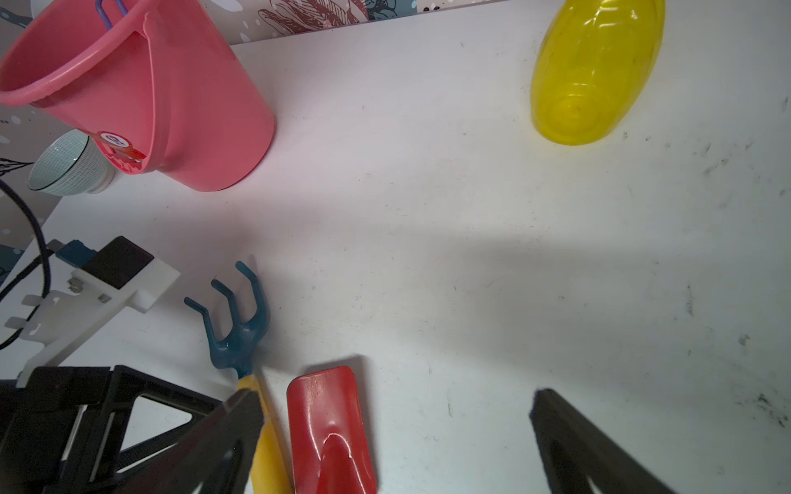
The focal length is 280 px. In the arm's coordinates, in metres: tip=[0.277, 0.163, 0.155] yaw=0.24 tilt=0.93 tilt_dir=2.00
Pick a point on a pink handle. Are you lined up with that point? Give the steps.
Pink handle: pixel (152, 31)
Where the gripper would land, going straight down: (443, 393)
Gap right in the picture ≈ -0.204 m
Gap up in the picture ≈ 0.248 m
Picture right, in the arm's axes = (cos(yaw), sin(yaw)) = (cos(0.24), sin(0.24)) = (0.971, 0.238)
Picture up, in the arm's axes = (-sin(yaw), cos(yaw)) = (-0.238, 0.971)
Move = gap right × picture right + gap up × picture up = -0.204 × (0.971, 0.238) + 0.248 × (-0.238, 0.971) = (-0.257, 0.192) m
Target = tip + move = (0.277, 0.163) + (-0.257, 0.192) = (0.020, 0.355) m
Length of the move = √((-0.257)² + 0.192²) = 0.321 m
Lined up (within 0.02 m)? 0.321 ≥ 0.02, so no
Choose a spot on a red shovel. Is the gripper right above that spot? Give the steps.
Red shovel: pixel (333, 469)
Where the gripper would land, going straight down: (443, 393)
Gap right in the picture ≈ -0.090 m
Gap up in the picture ≈ -0.051 m
Picture right, in the arm's axes = (cos(yaw), sin(yaw)) = (cos(0.24), sin(0.24)) = (0.971, 0.238)
Picture up, in the arm's axes = (-sin(yaw), cos(yaw)) = (-0.238, 0.971)
Move = gap right × picture right + gap up × picture up = -0.090 × (0.971, 0.238) + (-0.051) × (-0.238, 0.971) = (-0.075, -0.071) m
Target = tip + move = (0.277, 0.163) + (-0.075, -0.071) = (0.202, 0.092) m
Length of the move = √((-0.075)² + (-0.071)²) = 0.103 m
Lined up (within 0.02 m)? 0.103 ≥ 0.02, so no
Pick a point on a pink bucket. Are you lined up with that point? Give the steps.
Pink bucket: pixel (149, 83)
Where the gripper would land, going straight down: (443, 393)
Gap right in the picture ≈ -0.232 m
Gap up in the picture ≈ 0.231 m
Picture right, in the arm's axes = (cos(yaw), sin(yaw)) = (cos(0.24), sin(0.24)) = (0.971, 0.238)
Picture up, in the arm's axes = (-sin(yaw), cos(yaw)) = (-0.238, 0.971)
Move = gap right × picture right + gap up × picture up = -0.232 × (0.971, 0.238) + 0.231 × (-0.238, 0.971) = (-0.280, 0.169) m
Target = tip + move = (0.277, 0.163) + (-0.280, 0.169) = (-0.003, 0.332) m
Length of the move = √((-0.280)² + 0.169²) = 0.327 m
Lined up (within 0.02 m)? 0.327 ≥ 0.02, so no
